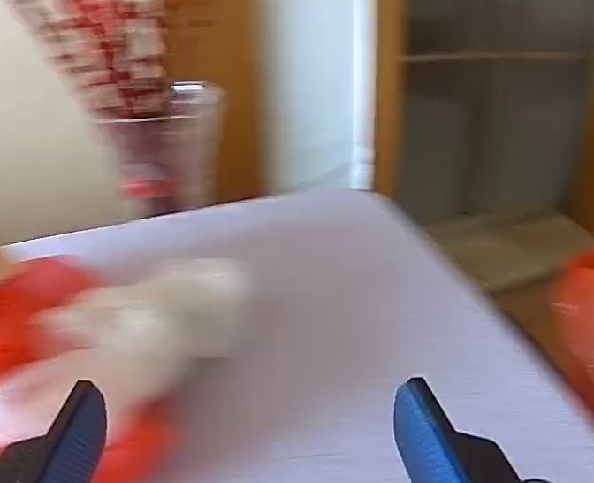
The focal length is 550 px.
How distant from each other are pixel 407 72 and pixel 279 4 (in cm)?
55.9

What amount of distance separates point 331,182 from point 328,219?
2.162 feet

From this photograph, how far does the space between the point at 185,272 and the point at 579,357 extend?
0.217 m

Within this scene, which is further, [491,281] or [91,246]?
[491,281]

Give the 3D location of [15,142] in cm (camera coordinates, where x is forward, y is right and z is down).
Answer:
(79.3, -45.6, -16.5)

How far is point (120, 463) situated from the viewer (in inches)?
7.33

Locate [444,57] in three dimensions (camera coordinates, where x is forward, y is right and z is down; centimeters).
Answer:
(130.8, 38.3, -46.9)

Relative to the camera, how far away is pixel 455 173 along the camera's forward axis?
1.515 metres

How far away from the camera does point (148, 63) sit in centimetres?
47.7

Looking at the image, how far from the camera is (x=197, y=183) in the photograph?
58.7 centimetres

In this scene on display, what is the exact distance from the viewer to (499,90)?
141.5cm

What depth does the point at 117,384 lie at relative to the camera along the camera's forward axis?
195mm

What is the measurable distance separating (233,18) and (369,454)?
0.734 metres

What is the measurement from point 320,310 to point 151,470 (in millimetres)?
131

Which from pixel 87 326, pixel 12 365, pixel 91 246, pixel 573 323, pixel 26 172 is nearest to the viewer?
pixel 12 365

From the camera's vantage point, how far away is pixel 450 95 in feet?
4.498

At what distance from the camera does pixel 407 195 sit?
1.491 meters

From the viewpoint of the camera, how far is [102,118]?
1.611 ft

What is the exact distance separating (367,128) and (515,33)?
2.296ft

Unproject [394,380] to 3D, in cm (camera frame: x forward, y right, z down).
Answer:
(25.4, 4.8, 6.7)

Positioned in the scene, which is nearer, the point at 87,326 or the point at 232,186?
the point at 87,326

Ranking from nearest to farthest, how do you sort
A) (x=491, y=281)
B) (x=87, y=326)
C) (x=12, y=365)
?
(x=12, y=365) < (x=87, y=326) < (x=491, y=281)
